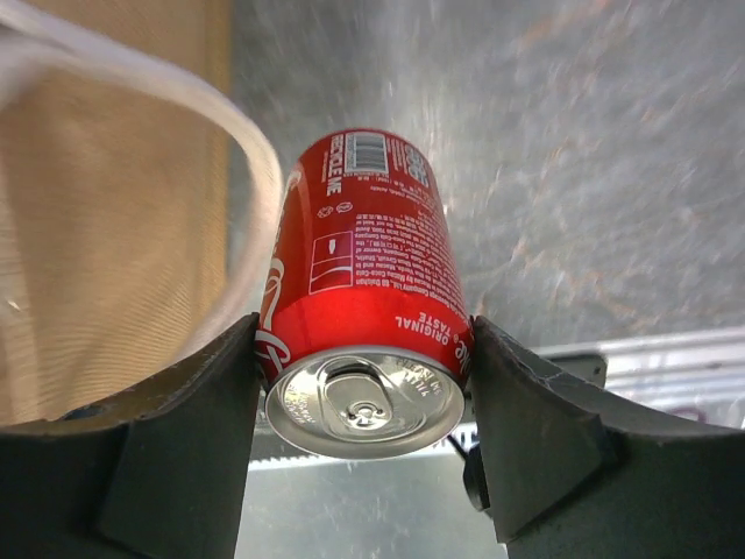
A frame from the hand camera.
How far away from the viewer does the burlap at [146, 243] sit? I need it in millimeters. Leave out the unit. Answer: 222
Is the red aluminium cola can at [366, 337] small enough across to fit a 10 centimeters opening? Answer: yep
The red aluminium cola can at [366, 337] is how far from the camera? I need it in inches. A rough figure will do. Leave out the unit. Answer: 4
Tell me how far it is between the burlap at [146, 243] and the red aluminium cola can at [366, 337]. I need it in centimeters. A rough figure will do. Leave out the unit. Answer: 16
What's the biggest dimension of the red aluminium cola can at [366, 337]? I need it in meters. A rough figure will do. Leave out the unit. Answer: 0.11
